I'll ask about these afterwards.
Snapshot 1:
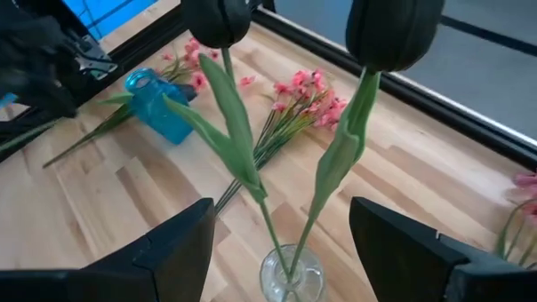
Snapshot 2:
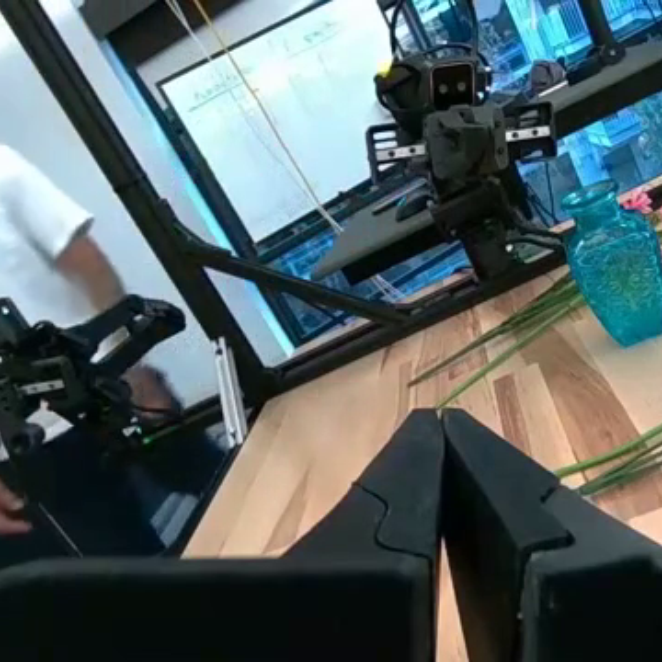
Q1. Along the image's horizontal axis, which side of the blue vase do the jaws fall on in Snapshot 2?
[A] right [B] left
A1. B

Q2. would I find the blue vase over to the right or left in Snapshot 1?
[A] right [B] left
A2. B

